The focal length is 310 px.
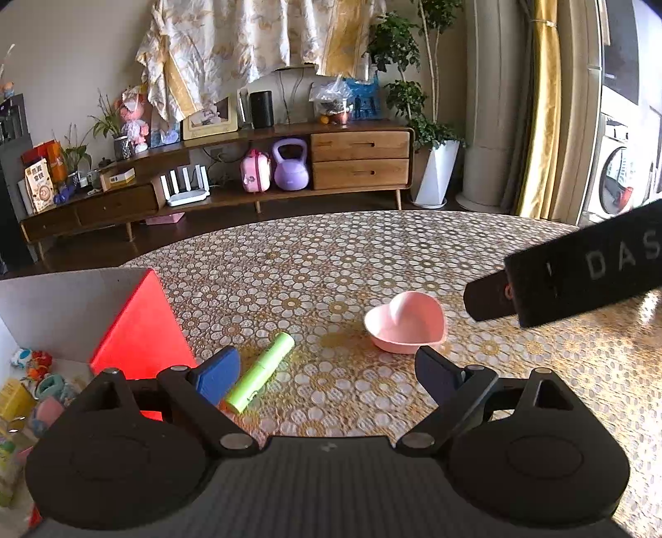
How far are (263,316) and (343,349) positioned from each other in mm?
90

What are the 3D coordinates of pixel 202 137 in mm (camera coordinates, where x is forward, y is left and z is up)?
(1546, 721, 783)

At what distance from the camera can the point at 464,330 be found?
0.274 meters

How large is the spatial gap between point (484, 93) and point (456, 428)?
5.869 ft

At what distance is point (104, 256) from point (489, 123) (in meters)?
2.281

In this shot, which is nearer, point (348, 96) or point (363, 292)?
point (363, 292)

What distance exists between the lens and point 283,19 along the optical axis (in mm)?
1174

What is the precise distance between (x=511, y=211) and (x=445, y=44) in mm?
1026

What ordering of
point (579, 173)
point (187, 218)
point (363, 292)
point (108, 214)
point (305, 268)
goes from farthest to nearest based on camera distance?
point (187, 218) → point (108, 214) → point (579, 173) → point (305, 268) → point (363, 292)

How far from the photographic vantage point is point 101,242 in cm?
160.0

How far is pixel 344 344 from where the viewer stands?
0.268 m

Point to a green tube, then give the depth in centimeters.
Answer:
[262,373], 22.9 centimeters

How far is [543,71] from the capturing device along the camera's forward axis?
3.210ft

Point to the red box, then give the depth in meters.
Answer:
[141, 331], 0.160 meters

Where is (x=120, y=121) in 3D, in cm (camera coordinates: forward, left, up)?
(136.5, 123.6, 91.2)

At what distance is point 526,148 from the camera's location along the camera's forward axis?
49.75 inches

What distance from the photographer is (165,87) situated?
1.294m

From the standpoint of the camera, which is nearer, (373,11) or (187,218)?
(373,11)

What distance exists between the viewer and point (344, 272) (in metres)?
0.361
